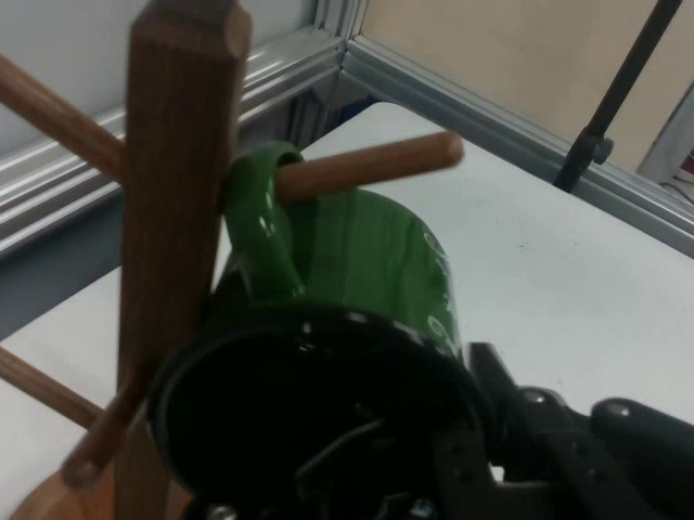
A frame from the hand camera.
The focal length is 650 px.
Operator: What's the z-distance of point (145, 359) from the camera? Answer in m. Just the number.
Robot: 0.195
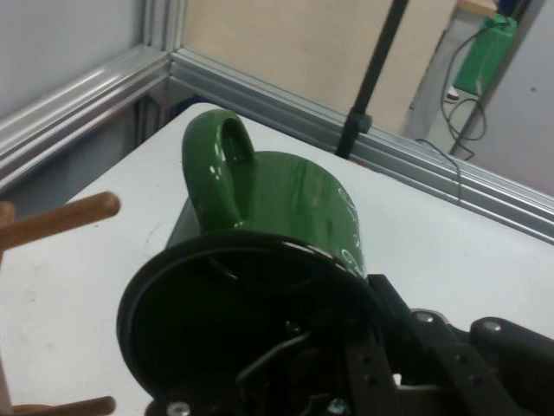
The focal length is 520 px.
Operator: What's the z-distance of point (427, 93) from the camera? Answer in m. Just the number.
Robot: 1.071
